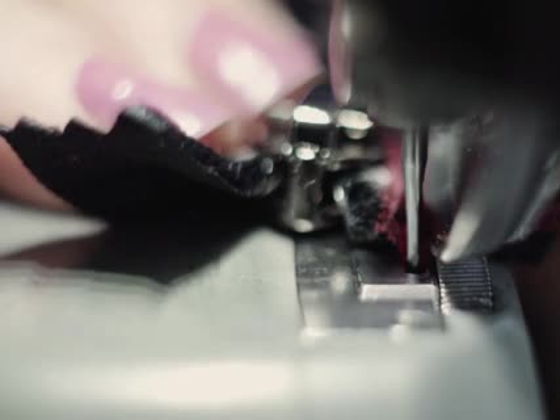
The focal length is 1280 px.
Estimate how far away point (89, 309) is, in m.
0.134
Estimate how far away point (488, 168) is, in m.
0.106
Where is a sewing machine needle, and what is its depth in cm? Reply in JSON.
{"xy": [413, 189], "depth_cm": 12.8}
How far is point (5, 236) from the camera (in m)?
0.145
